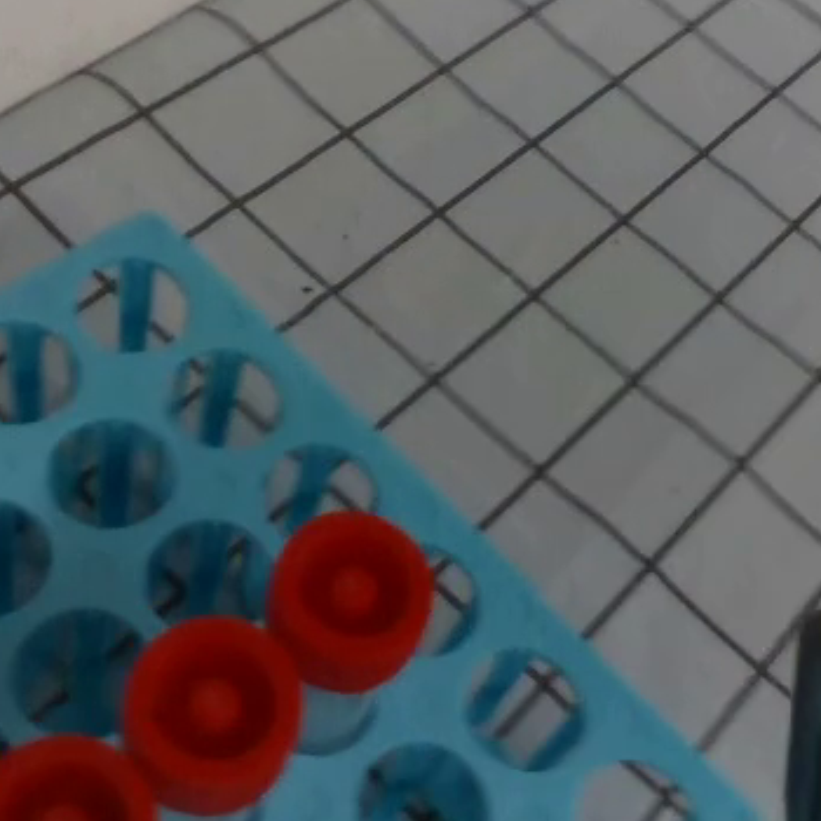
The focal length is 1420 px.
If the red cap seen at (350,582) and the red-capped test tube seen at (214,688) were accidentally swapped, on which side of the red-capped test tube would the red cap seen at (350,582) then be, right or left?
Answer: left
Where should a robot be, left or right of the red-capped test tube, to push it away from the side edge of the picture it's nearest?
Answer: left
